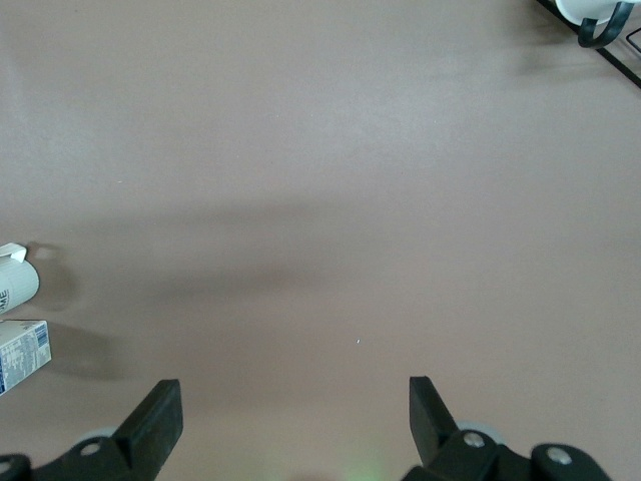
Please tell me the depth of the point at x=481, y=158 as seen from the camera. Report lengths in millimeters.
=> Somewhere near 555mm.
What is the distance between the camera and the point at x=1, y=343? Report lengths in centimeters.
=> Looks like 52.9cm.
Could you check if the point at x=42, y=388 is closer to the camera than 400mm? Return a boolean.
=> false
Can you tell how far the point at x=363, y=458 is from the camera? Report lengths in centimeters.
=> It's roughly 67.3cm from the lens.
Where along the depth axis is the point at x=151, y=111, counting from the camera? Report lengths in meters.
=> Approximately 0.548m.
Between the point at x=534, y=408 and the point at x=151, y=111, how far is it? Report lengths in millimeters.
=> About 764mm.
